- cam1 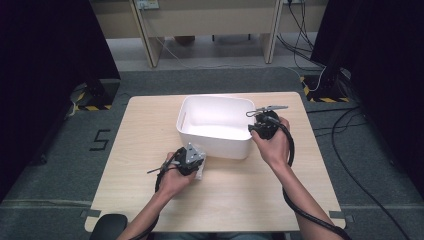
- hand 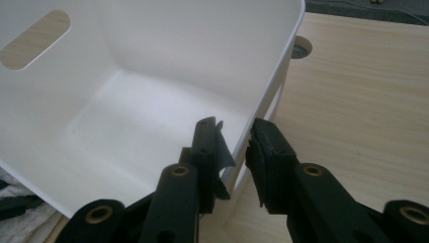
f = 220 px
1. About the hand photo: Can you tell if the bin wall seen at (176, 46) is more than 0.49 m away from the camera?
nope
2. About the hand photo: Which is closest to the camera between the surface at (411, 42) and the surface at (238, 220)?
the surface at (238, 220)
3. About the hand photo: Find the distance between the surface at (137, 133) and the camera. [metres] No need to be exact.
approximately 0.26 m
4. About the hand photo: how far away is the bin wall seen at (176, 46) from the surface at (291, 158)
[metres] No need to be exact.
approximately 0.23 m
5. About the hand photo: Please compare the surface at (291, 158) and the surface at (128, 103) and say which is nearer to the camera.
the surface at (291, 158)
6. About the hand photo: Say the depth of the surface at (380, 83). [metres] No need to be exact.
approximately 0.27 m
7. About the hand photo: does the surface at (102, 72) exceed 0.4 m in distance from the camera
nope
